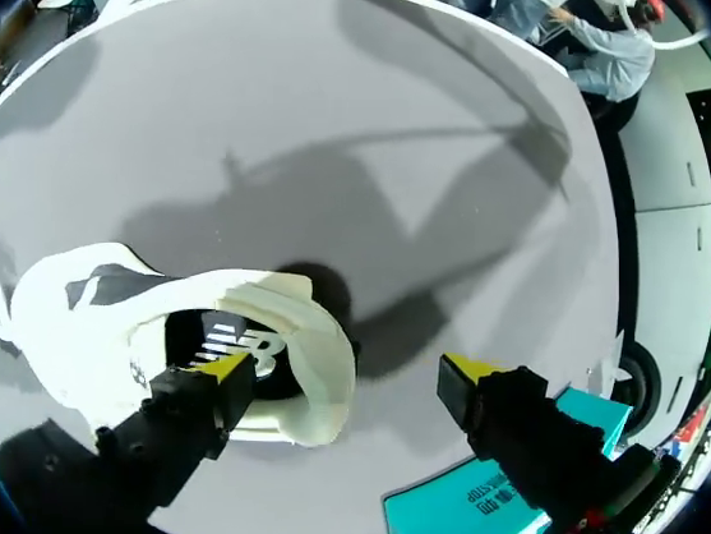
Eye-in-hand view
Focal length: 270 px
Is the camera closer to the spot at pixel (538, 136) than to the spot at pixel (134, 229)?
no
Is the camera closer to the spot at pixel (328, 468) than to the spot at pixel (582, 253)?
yes
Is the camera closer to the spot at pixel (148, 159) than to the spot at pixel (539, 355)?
yes
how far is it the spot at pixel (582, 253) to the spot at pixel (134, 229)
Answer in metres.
0.573 metres
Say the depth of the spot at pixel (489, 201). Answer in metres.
0.256 metres
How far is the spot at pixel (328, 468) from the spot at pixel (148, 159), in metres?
0.320 metres
